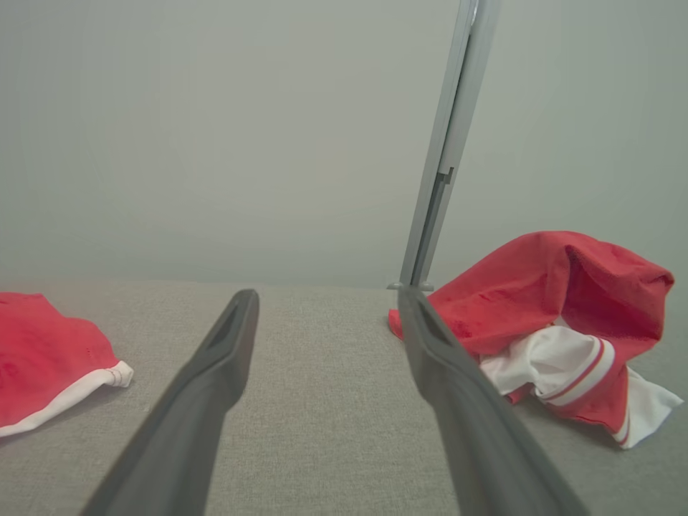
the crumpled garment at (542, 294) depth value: 29.8cm.
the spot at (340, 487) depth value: 20.4cm.
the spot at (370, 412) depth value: 25.9cm.
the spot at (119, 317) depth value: 33.5cm.
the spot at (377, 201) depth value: 71.1cm.
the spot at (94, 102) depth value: 55.6cm.
